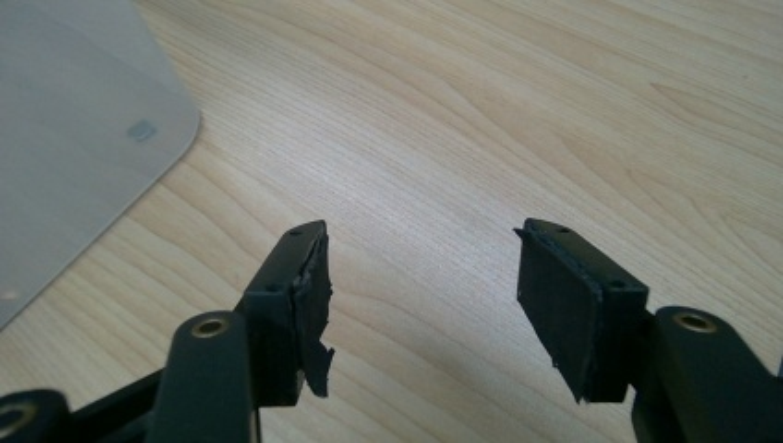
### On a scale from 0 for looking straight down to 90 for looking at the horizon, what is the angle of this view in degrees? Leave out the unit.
25

